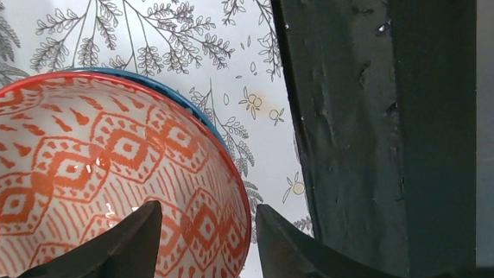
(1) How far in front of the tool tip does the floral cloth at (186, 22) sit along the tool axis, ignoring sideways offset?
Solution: 9.4 centimetres.
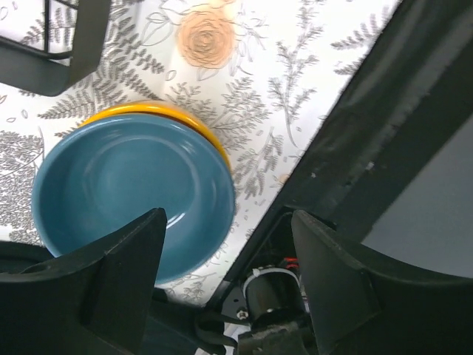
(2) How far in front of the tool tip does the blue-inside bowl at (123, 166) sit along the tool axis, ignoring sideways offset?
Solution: 5.3 centimetres.
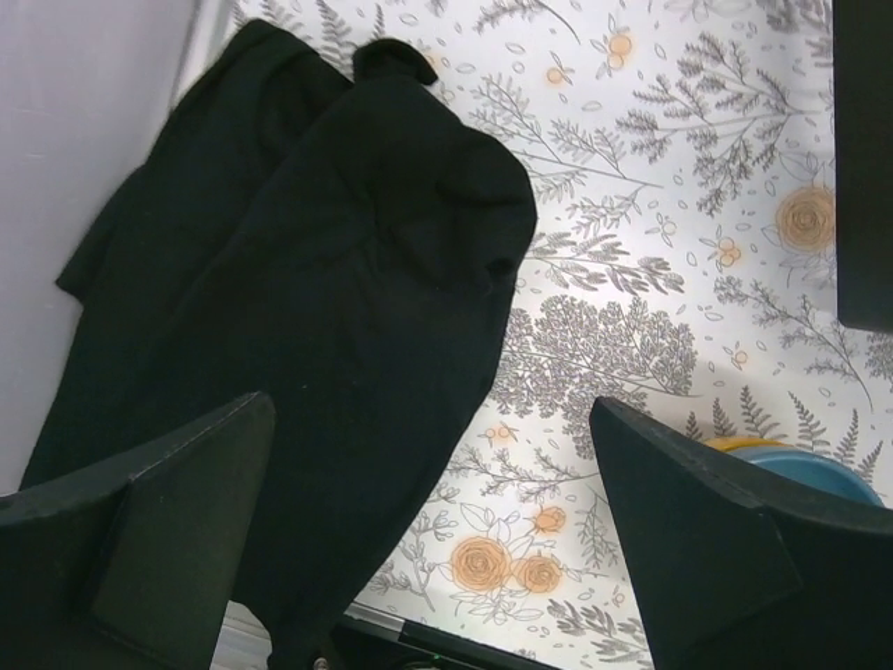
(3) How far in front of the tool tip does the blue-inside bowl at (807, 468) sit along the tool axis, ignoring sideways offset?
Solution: 4.0 centimetres.
